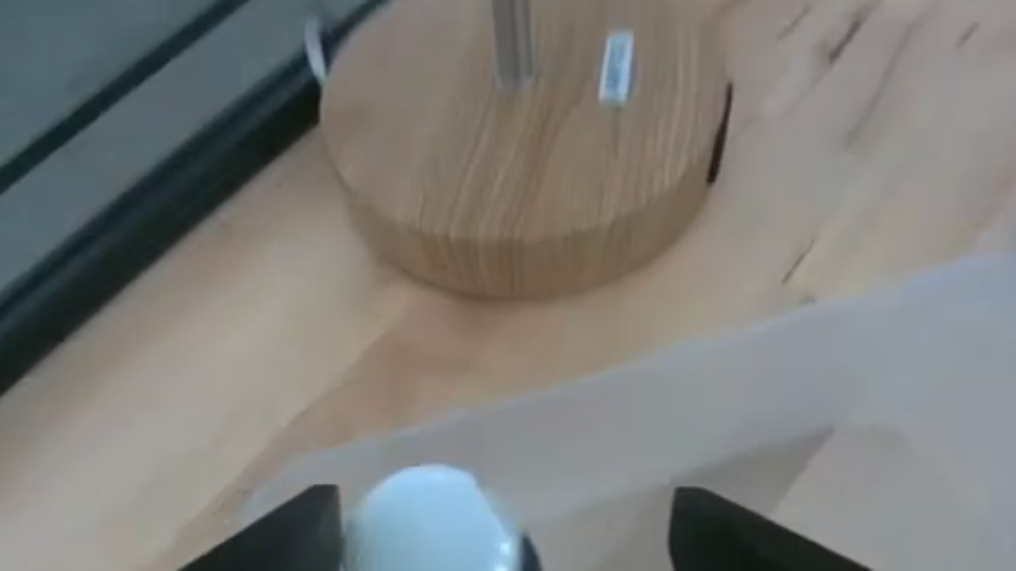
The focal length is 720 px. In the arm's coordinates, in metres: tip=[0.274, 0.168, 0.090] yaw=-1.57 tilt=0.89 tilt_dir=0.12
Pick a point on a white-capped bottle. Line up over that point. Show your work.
White-capped bottle: pixel (439, 569)
Where the gripper would land: (527, 521)
Gap right in the picture: about -0.013 m
Gap up in the picture: about -0.008 m
Picture right, in the arm's axes = (cos(yaw), sin(yaw)) = (cos(-1.57), sin(-1.57)) = (0.001, -1.000)
Picture up, in the arm's axes = (-sin(yaw), cos(yaw)) = (1.000, 0.001)
Move = gap right * picture right + gap up * picture up = -0.013 * (0.001, -1.000) + (-0.008) * (1.000, 0.001) = (-0.008, 0.013) m
Goal = tip + move = (0.274, 0.168) + (-0.008, 0.013) = (0.266, 0.181) m
Distance to move = sqrt((-0.008)^2 + 0.013^2) = 0.015 m
Lined up to begin with (within 0.02 m)? 0.015 < 0.02, so yes
